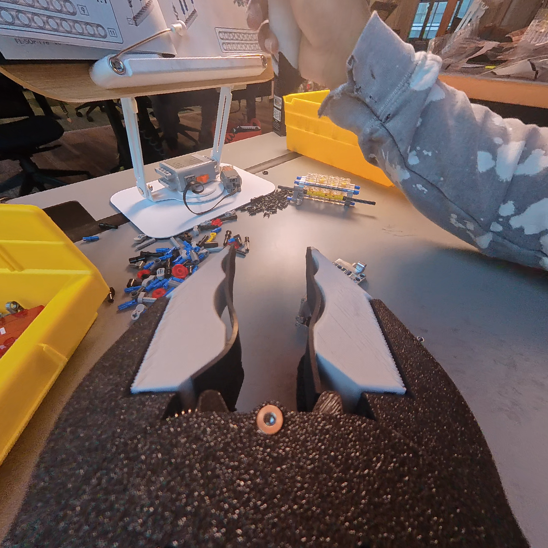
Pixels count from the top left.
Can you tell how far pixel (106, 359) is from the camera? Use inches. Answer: About 2.7 in.
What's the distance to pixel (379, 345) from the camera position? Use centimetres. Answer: About 7.5 cm.
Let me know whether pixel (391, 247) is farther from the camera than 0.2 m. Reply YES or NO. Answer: YES.
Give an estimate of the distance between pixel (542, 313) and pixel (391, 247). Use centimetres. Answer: About 15.2 cm.
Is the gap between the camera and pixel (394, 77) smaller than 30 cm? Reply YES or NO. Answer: YES.
